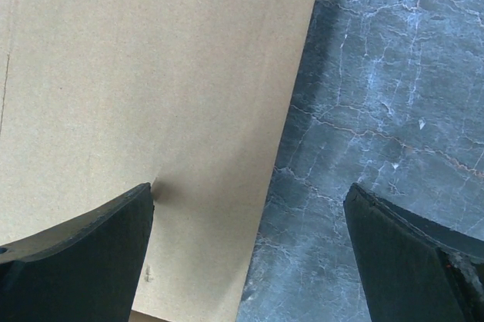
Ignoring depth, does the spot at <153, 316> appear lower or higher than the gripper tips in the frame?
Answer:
Lower.
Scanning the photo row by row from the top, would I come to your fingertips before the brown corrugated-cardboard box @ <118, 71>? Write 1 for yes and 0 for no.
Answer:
0.
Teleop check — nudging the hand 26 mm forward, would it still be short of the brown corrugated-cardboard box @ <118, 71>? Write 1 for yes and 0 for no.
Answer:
1
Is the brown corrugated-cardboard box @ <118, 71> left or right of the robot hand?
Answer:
Left.
